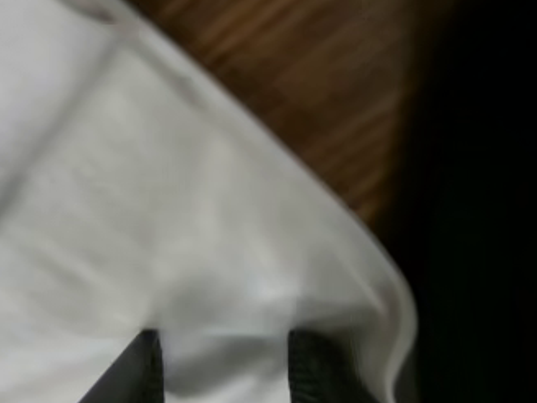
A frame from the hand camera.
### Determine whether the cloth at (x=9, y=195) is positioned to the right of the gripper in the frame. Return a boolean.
false

